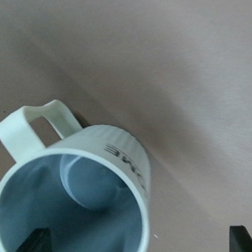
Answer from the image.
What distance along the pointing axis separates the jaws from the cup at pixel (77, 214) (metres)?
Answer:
Roughly 0.062 metres.
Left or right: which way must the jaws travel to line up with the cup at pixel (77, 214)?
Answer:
Left.
